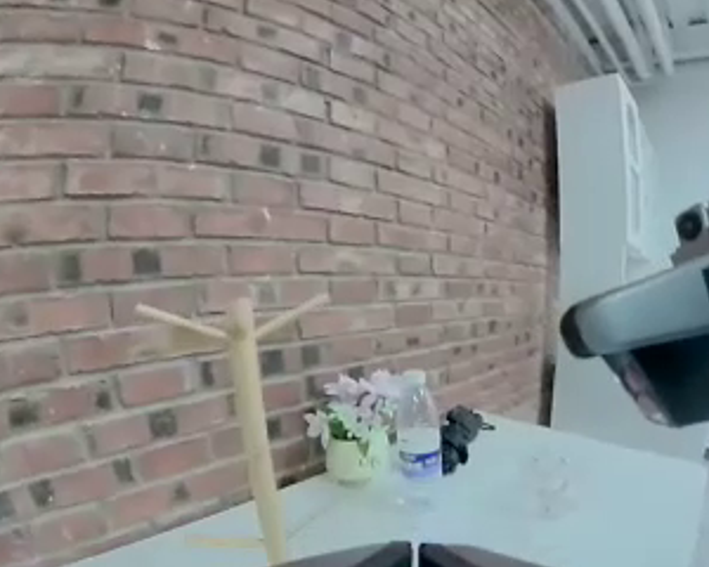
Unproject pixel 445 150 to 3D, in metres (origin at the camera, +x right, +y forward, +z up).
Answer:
(0.229, 0.936, 0.360)

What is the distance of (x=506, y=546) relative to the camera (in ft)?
1.15

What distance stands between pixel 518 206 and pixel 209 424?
3.775 ft

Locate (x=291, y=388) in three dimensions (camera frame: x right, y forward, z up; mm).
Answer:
(-117, 628, -185)

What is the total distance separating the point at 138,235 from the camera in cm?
49.9

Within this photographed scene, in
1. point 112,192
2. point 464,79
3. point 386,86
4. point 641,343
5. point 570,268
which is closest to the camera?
point 641,343

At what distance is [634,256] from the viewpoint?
1.26 m

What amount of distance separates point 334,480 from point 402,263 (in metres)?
0.49

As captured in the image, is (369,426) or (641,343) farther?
(369,426)

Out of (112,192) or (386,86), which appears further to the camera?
(386,86)

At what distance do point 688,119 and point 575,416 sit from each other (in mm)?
2166

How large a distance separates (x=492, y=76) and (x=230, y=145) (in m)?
0.94

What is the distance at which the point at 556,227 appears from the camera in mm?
1411

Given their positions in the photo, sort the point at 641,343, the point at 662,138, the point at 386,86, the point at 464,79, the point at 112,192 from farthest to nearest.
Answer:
1. the point at 662,138
2. the point at 464,79
3. the point at 386,86
4. the point at 112,192
5. the point at 641,343

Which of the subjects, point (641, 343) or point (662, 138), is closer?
point (641, 343)

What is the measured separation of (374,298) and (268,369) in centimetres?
27.3

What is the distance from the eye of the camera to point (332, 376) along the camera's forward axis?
68.3cm

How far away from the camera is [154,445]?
0.47 m

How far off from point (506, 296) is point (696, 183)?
1.85 metres

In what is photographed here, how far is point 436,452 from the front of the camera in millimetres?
468

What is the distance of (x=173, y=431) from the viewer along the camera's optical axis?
496mm

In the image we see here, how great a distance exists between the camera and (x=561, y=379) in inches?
47.63

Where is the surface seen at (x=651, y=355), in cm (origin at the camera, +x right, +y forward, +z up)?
(13.9, 13.2, -2.7)
